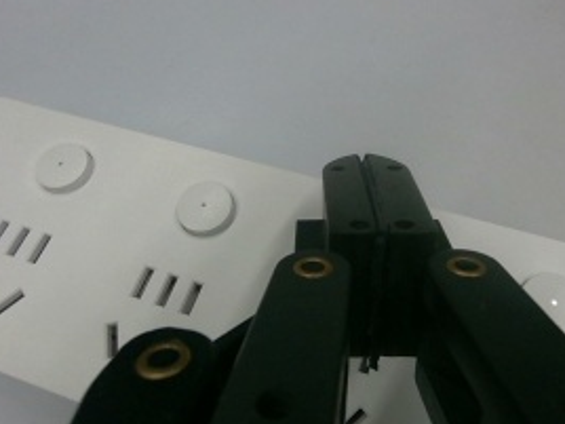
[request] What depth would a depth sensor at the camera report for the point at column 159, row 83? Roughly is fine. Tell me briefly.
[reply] Depth: 0.18 m.
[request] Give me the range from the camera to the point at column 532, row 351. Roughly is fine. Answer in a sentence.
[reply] I'd say 0.05 m.
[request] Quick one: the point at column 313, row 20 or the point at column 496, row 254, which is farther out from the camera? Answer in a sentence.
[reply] The point at column 313, row 20 is more distant.
